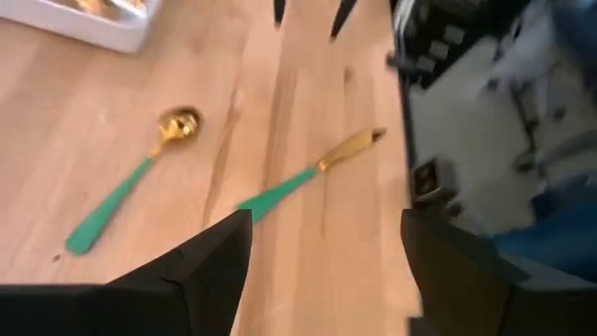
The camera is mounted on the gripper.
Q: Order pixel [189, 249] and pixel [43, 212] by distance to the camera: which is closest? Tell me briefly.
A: Should be pixel [189, 249].
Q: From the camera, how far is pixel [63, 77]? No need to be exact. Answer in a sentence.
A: The depth is 286 mm.
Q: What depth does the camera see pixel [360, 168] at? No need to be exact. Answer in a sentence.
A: It's 367 mm away.
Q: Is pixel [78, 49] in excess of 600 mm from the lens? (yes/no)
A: no
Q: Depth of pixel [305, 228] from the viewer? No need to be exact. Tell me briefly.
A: Close to 307 mm.
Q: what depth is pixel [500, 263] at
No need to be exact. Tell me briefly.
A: Estimated at 66 mm.
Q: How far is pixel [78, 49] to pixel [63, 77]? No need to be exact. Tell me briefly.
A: About 38 mm apart.
